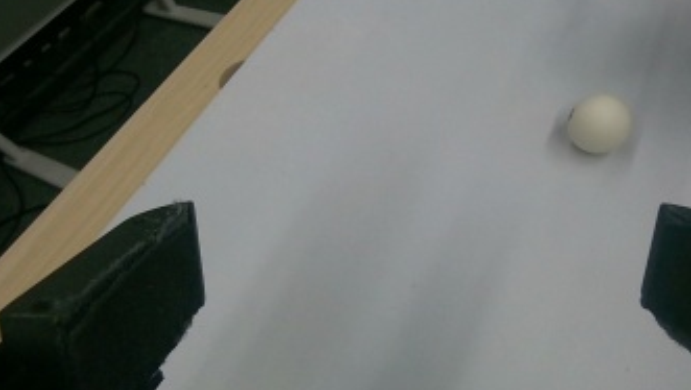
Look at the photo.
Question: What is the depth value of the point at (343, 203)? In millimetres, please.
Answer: Measured from the camera, the point at (343, 203) is 337 mm away.

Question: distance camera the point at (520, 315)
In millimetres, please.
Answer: Measured from the camera, the point at (520, 315) is 264 mm away.

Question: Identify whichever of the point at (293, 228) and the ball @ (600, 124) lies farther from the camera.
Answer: Of the point at (293, 228) and the ball @ (600, 124), the one with the larger depth is the point at (293, 228).

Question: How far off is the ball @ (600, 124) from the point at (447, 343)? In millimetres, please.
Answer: Measured point to point, the point at (447, 343) and the ball @ (600, 124) are 171 mm apart.

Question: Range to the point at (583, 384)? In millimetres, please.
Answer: The point at (583, 384) is at a depth of 237 mm.

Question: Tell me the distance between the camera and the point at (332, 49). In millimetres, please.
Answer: Judging by eye, the point at (332, 49) is 431 mm from the camera.

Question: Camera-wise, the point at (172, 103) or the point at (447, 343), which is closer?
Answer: Of the point at (172, 103) and the point at (447, 343), the lower depth value goes to the point at (447, 343).

